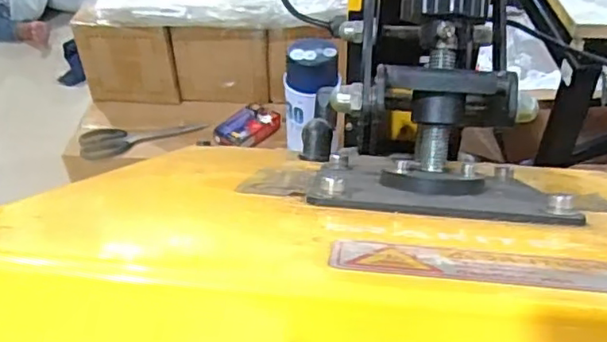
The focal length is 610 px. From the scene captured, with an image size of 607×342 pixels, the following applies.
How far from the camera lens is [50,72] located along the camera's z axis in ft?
7.099

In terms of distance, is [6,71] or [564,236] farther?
[6,71]

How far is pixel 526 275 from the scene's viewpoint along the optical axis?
195mm

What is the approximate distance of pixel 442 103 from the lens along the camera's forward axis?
343 mm

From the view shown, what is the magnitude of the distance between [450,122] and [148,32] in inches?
27.82

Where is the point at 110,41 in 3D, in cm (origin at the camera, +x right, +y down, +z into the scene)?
(-30.0, -20.1, 94.9)

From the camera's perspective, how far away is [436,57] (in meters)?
0.346

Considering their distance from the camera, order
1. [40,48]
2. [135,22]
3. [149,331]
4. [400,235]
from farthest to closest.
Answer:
[40,48], [135,22], [400,235], [149,331]

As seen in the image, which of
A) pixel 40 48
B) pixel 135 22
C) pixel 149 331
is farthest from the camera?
pixel 40 48

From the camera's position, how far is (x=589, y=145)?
1.209m

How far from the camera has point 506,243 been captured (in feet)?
0.792

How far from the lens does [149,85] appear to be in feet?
3.238

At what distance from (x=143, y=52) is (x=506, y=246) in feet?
2.709

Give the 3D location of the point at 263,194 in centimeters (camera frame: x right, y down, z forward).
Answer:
(-2.1, 1.2, 31.4)

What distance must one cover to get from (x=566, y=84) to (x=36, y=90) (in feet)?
6.368

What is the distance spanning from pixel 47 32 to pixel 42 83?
0.603 feet

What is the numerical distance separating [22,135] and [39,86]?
0.653 ft

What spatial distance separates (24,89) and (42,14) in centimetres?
27.5

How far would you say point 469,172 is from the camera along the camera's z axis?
0.342 meters

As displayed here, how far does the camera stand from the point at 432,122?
1.135 feet

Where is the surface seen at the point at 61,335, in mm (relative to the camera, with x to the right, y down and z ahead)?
(-73, 50, 185)

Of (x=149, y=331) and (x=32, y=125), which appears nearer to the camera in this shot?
(x=149, y=331)

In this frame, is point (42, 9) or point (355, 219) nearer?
point (355, 219)
